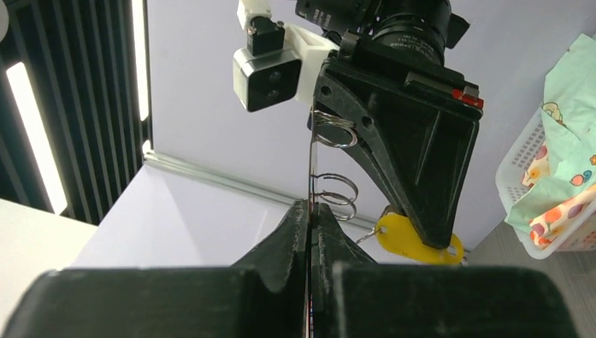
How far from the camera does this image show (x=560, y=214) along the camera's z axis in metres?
0.543

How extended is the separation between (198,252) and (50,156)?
204.9 cm

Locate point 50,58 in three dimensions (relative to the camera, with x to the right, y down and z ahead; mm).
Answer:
(-1412, -630, 2147)

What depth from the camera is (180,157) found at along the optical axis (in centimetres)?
103.0

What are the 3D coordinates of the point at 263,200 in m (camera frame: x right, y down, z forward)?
(-0.093, 0.087, 1.033)

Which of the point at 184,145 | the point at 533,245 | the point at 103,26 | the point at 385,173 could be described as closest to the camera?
the point at 385,173

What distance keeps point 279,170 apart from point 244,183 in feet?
0.373

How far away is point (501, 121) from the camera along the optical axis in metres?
0.765

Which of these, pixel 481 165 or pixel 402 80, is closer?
pixel 402 80

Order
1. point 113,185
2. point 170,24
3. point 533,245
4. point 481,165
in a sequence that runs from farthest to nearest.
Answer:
point 113,185
point 481,165
point 170,24
point 533,245

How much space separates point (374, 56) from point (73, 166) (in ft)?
9.828

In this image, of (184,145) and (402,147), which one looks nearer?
(402,147)

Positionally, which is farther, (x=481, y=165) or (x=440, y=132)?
(x=481, y=165)

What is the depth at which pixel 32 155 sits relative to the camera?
7.428 feet

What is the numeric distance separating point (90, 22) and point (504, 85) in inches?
99.30

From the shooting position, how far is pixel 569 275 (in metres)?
0.645

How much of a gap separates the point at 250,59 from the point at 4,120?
2.313 m

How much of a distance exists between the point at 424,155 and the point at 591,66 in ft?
1.953

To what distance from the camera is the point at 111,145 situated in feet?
10.243

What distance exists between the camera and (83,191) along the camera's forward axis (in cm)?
294.3

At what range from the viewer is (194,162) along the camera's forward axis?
3.378 feet

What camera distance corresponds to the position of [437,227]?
0.629 ft

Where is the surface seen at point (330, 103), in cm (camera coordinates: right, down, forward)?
(2.0, -4.1, 22.8)
